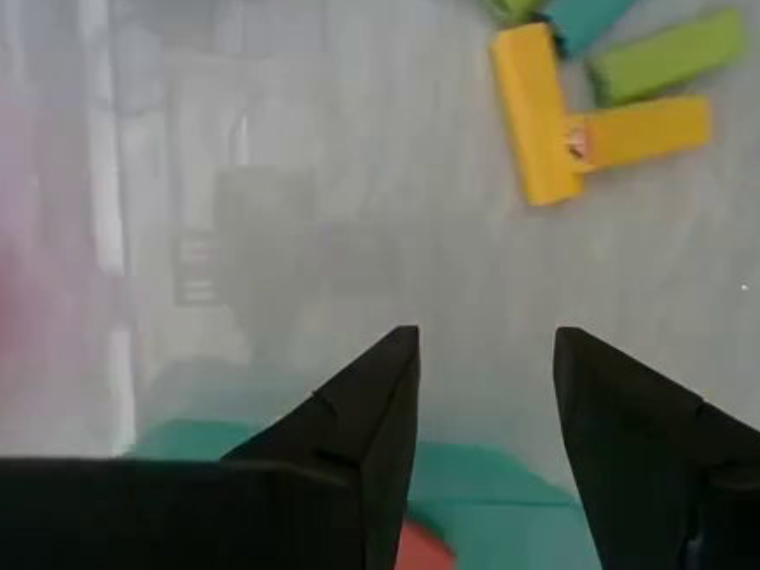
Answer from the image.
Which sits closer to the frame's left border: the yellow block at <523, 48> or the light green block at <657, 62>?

the yellow block

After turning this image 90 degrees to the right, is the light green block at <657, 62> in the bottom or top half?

bottom

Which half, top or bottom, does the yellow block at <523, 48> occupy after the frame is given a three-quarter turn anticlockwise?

bottom

